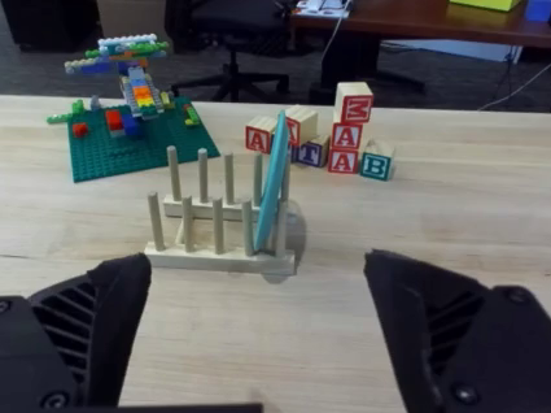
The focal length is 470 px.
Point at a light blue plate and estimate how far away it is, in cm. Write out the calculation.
Pixel: (279, 155)
Opposite edges: (261, 245), (285, 122)
Span in the image = sqrt((285 - 261)**2 + (245 - 122)**2) = 125 px
Actual span ~ 9.5 cm
Distance = focal length * actual span / span in the image = 470 * 9.5 / 125 = 35.7 cm
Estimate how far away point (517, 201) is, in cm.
47.3
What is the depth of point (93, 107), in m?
0.617
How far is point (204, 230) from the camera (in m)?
0.439
